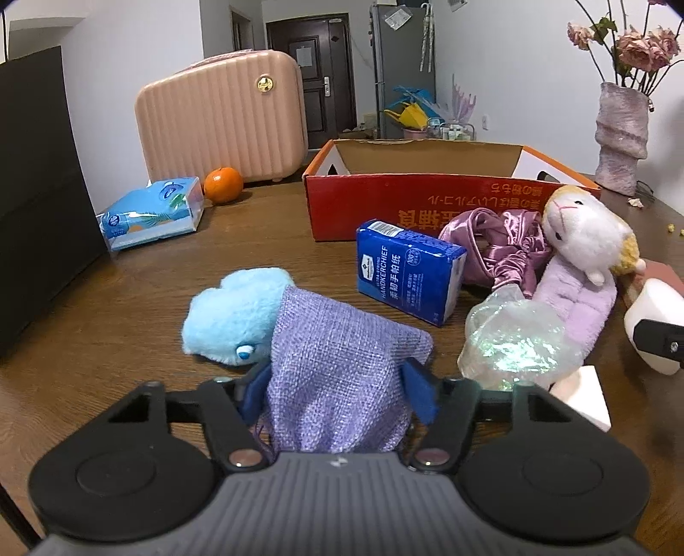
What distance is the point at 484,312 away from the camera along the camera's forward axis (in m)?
0.138

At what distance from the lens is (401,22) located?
83.21 inches

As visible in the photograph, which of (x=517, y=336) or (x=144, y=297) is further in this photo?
(x=144, y=297)

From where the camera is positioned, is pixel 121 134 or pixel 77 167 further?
pixel 121 134

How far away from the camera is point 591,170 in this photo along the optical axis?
777mm

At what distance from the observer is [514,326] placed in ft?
0.424

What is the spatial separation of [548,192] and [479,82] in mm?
1848

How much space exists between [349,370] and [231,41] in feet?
11.861

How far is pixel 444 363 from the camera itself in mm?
184

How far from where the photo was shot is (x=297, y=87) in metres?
0.461

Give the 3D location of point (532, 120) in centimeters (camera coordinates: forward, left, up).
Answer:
(109.0, -85.0, 73.4)

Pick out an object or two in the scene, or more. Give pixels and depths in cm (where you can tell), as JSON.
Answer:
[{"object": "light blue plush toy", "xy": [235, 316], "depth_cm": 18.1}, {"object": "table", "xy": [128, 299], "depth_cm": 27.0}, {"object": "crinkled clear bag", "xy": [513, 342]}, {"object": "red box", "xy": [427, 200], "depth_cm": 28.6}, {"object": "blue handkerchief pack", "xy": [408, 278], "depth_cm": 20.7}, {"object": "purple pouch", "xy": [337, 367], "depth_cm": 13.8}]

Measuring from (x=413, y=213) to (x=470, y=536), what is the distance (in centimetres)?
28.6

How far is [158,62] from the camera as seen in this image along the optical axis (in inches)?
75.06

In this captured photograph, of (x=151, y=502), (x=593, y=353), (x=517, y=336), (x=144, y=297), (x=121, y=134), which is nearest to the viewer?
(x=151, y=502)

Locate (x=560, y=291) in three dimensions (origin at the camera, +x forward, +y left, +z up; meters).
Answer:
(0.167, -0.139, -0.003)

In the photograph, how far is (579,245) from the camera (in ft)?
0.520

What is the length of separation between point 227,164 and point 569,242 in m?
0.508
